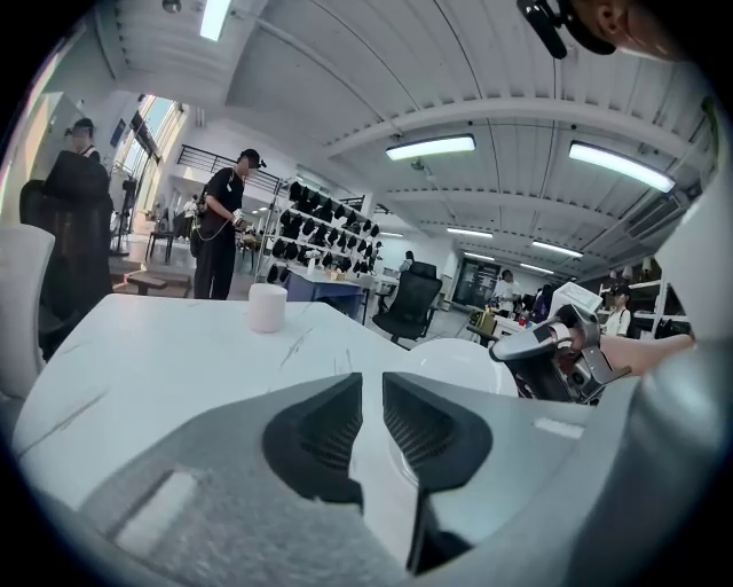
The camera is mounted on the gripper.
* **camera distance difference the surface at <526, 251> vs the surface at <447, 200>:** 0.83 m
* **closest to lens, the surface at <365, 271> or the surface at <331, 253>:** the surface at <331, 253>
* **the surface at <487, 177> depth estimate:** 2.29 m
* **depth reading for the surface at <333, 139>:** 2.46 m
* **measured depth of the surface at <299, 141>:** 2.46 m
* **the surface at <365, 271> distance from the surface at <331, 253>:** 0.96 m
